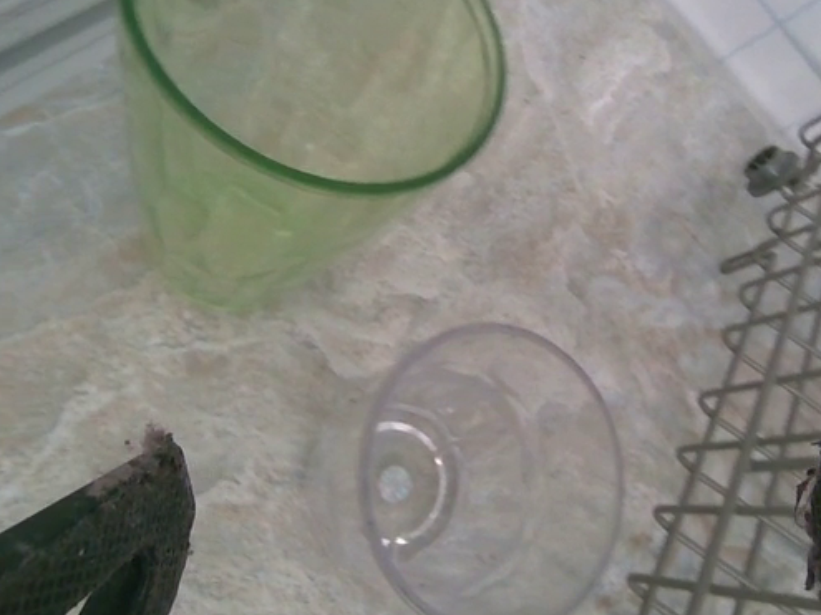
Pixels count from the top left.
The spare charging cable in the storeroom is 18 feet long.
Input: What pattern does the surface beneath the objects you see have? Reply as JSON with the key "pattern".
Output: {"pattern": "mottled, marble-like"}
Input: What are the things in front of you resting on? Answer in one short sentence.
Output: They are resting on a stone-look countertop.
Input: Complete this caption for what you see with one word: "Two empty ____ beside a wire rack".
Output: cups
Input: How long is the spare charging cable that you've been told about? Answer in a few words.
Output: 18 feet long
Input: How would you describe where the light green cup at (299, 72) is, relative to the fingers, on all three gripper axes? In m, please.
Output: left 0.062, up 0.031, forward 0.133
